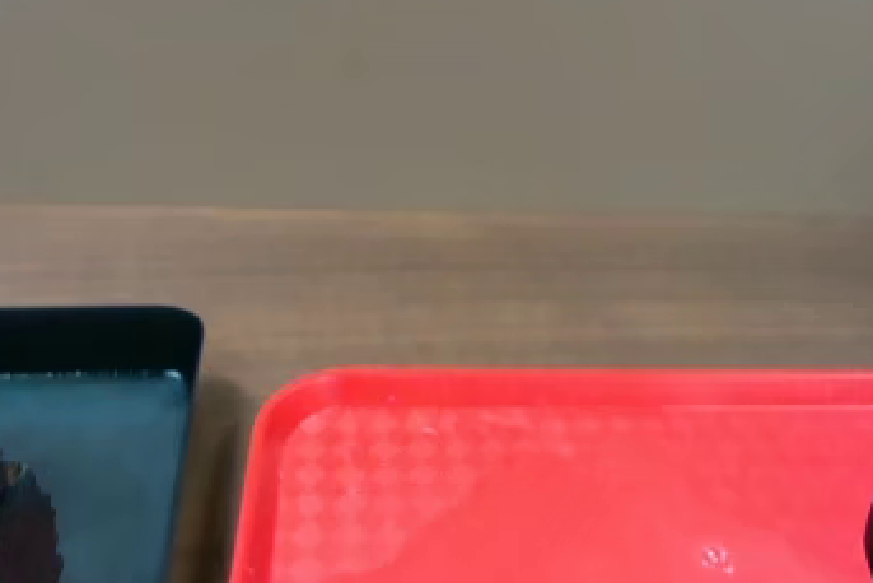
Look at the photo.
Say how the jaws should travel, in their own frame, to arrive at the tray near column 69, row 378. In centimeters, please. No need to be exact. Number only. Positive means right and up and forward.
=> (-20, -19, 27)
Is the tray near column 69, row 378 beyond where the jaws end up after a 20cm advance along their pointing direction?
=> Yes
